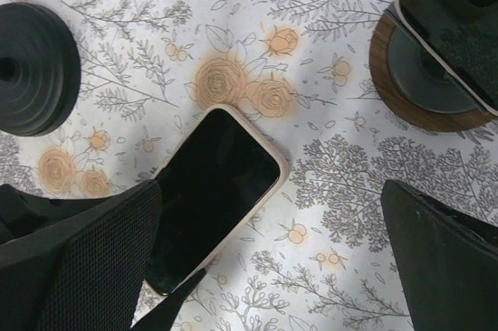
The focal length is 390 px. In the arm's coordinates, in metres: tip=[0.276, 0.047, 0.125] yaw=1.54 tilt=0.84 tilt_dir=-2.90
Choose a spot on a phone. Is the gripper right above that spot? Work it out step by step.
Phone: pixel (221, 176)
Going straight down, the gripper lands at: (328, 154)
Error right in the image ≈ -0.074 m
Error up in the image ≈ -0.016 m
Image right, in the arm's axes = (cos(yaw), sin(yaw)) = (cos(1.54), sin(1.54)) = (0.031, 1.000)
Image up, in the arm's axes = (-sin(yaw), cos(yaw)) = (-1.000, 0.031)
Move = error right × image right + error up × image up = -0.074 × (0.031, 1.000) + (-0.016) × (-1.000, 0.031) = (0.014, -0.074) m
Goal = tip + move = (0.276, 0.047) + (0.014, -0.074) = (0.290, -0.027) m
Length of the move = √(0.014² + (-0.074)²) = 0.075 m
Lined up (within 0.02 m)? 0.075 ≥ 0.02, so no
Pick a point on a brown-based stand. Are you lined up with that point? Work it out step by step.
Brown-based stand: pixel (429, 120)
Going straight down, the gripper lands at: (328, 154)
Error right in the image ≈ 0.063 m
Error up in the image ≈ 0.023 m
Image right, in the arm's axes = (cos(yaw), sin(yaw)) = (cos(1.54), sin(1.54)) = (0.031, 1.000)
Image up, in the arm's axes = (-sin(yaw), cos(yaw)) = (-1.000, 0.031)
Move = error right × image right + error up × image up = 0.063 × (0.031, 1.000) + 0.023 × (-1.000, 0.031) = (-0.021, 0.064) m
Goal = tip + move = (0.276, 0.047) + (-0.021, 0.064) = (0.255, 0.111) m
Length of the move = √((-0.021)² + 0.064²) = 0.067 m
Lined up (within 0.02 m)? 0.067 ≥ 0.02, so no
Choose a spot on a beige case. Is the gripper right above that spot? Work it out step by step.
Beige case: pixel (226, 108)
Going straight down, the gripper lands at: (328, 154)
Error right in the image ≈ -0.070 m
Error up in the image ≈ 0.032 m
Image right, in the arm's axes = (cos(yaw), sin(yaw)) = (cos(1.54), sin(1.54)) = (0.031, 1.000)
Image up, in the arm's axes = (-sin(yaw), cos(yaw)) = (-1.000, 0.031)
Move = error right × image right + error up × image up = -0.070 × (0.031, 1.000) + 0.032 × (-1.000, 0.031) = (-0.034, -0.069) m
Goal = tip + move = (0.276, 0.047) + (-0.034, -0.069) = (0.242, -0.022) m
Length of the move = √((-0.034)² + (-0.069)²) = 0.077 m
Lined up (within 0.02 m)? 0.077 ≥ 0.02, so no
